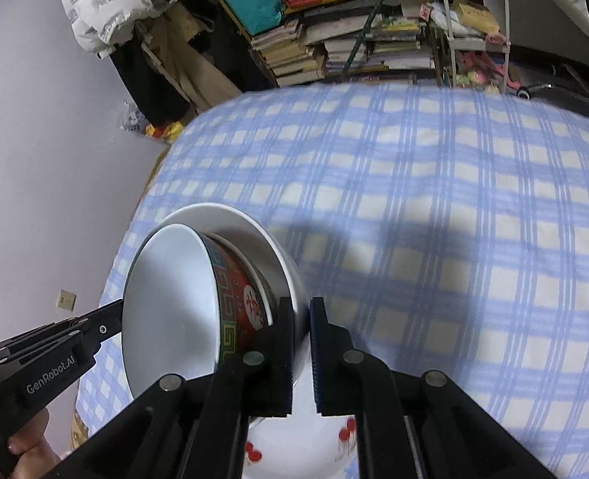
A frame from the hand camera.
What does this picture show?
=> A black gripper is at some nested bowls above a white plate with red markings, on a table with a blue and white checked cloth.
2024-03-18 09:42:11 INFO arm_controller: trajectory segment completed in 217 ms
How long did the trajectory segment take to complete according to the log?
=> The trajectory segment took 217 ms to complete.
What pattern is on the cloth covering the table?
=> Blue and white checks
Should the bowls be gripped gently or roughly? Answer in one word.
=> Gently
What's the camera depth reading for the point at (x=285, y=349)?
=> 3.3 inches
